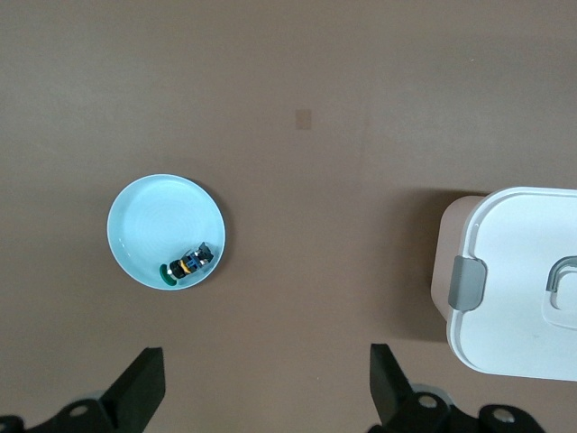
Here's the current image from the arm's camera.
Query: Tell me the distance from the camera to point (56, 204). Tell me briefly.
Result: Roughly 55.3 centimeters from the viewpoint.
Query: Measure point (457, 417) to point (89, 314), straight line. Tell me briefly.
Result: Close to 62.5 centimeters.
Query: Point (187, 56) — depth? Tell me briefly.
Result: Looks like 51.5 centimeters.
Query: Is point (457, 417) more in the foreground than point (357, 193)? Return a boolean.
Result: true
